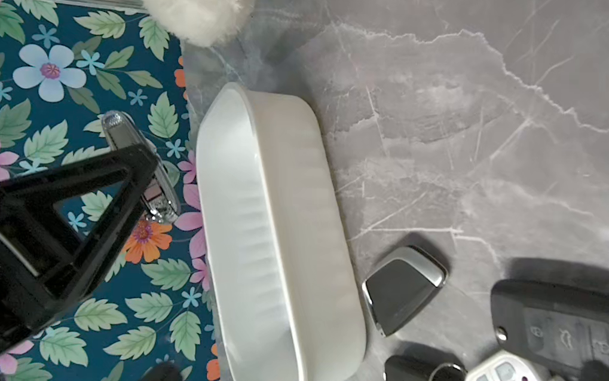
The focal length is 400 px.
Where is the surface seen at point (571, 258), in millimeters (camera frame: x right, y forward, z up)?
(122, 169, -29)

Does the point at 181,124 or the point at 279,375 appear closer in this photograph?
the point at 279,375

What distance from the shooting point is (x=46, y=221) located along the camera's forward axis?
0.205 m

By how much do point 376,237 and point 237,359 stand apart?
196mm

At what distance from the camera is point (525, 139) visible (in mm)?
180

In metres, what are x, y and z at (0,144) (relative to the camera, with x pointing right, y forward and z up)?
(-0.439, 0.664, 0.068)

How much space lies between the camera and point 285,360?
394mm

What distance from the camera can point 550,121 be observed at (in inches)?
6.60

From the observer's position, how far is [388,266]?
0.853 ft

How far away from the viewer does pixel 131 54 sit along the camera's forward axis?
28.69 inches

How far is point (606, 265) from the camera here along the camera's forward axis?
0.156 metres

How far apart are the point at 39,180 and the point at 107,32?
60.0 centimetres

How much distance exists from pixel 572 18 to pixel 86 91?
28.44 inches

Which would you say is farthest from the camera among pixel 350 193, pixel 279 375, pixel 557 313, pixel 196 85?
pixel 196 85

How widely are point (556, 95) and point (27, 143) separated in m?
0.734

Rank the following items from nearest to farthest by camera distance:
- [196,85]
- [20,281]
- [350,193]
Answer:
[20,281], [350,193], [196,85]

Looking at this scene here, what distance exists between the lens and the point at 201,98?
23.98 inches

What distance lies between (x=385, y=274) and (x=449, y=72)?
0.127m

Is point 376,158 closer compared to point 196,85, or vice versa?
point 376,158

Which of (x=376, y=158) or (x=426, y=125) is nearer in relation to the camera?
(x=426, y=125)

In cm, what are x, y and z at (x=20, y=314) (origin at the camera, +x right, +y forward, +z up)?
(-11.4, 19.0, -4.6)

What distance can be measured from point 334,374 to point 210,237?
6.80 inches

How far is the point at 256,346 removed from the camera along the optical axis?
40.7 cm
